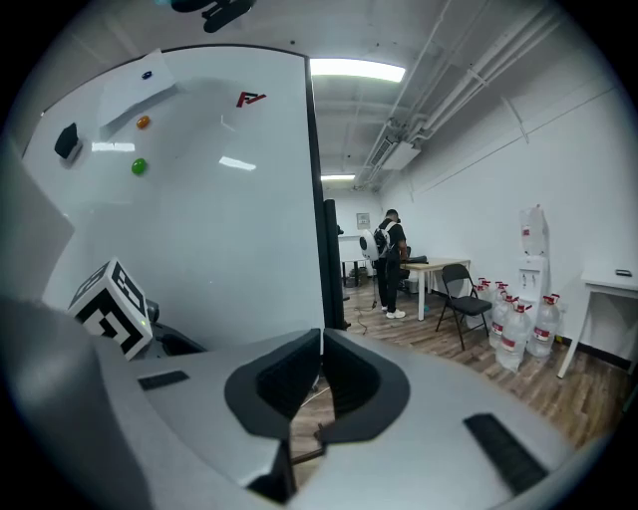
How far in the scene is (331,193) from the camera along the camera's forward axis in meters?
4.791

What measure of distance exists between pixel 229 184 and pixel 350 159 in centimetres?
412.7

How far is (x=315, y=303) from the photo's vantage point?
28.2 cm

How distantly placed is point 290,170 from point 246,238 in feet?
0.502

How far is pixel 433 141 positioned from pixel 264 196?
3632 mm

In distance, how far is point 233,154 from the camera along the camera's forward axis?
0.719ft

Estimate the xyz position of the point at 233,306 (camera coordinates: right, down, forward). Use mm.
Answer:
(-147, 86, 222)

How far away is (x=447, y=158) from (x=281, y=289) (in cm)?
333.5

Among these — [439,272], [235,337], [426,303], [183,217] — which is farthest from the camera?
[439,272]

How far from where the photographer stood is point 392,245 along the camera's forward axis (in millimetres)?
2105

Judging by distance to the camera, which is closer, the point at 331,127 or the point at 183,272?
the point at 183,272

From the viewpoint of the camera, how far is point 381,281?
243.9 cm

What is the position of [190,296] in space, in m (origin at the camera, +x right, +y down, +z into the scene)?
(-0.211, 0.067, 0.192)

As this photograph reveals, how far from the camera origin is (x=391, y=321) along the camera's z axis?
202.2 centimetres

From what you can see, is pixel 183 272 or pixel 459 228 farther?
pixel 459 228

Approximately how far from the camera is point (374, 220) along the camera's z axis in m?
4.930

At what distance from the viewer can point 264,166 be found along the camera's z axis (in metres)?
0.244
